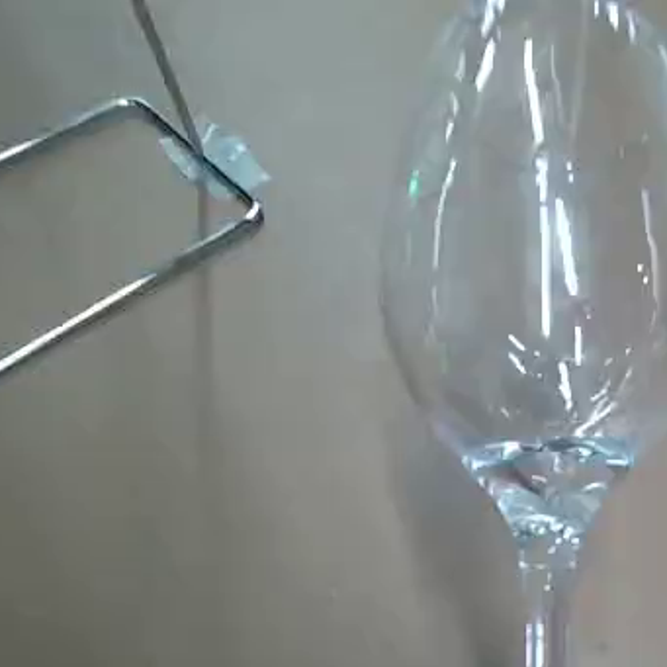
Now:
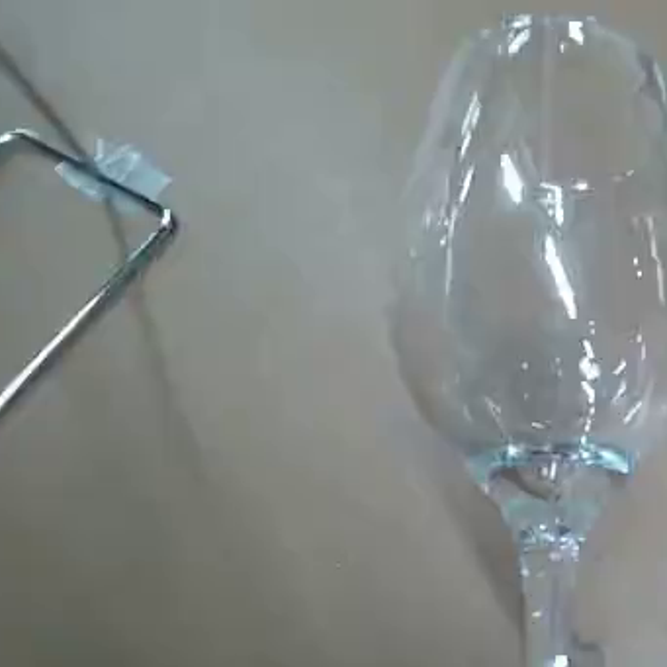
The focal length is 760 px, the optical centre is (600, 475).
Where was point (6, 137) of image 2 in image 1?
[123, 102]
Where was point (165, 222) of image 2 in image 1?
[252, 213]
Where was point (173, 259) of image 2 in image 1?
[249, 250]
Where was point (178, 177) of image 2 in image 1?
[276, 176]
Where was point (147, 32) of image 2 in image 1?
[285, 43]
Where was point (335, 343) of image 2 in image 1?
[388, 370]
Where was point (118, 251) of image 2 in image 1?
[197, 232]
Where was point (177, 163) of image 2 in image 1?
[278, 164]
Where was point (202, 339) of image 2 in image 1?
[256, 334]
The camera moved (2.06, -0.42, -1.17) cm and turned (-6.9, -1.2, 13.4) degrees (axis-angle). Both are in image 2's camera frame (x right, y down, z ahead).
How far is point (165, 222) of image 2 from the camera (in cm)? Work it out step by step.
Match in image 1: (252, 213)
Lens distortion: small
Corrected for the turn = (252, 213) rotated by (6.9, 1.2, -13.4) degrees = (193, 201)
Disparity in x = 193 - 165 = 28 px
Pixels from centre = 193 - 600 = -407 px
Depth = (focal length · move right - pixels from centre · move ahead) / disparity = (760 · 2.06 - (-407) · (-1.17)) / 28 = (1565.6 - 476.19) / 28 = 1089.41 / 28 = 38.9 cm
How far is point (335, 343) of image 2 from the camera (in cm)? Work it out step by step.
Match in image 1: (388, 370)
Lens distortion: small
Corrected for the turn = (388, 370) rotated by (6.9, 1.2, -13.4) degrees = (371, 328)
Disparity in x = 371 - 335 = 36 px
Pixels from centre = 371 - 600 = -229 px
Depth = (focal length · move right - pixels from centre · move ahead) / disparity = (760 · 2.06 - (-229) · (-1.17)) / 36 = (1565.6 - 267.93) / 36 = 1297.67 / 36 = 36.0 cm
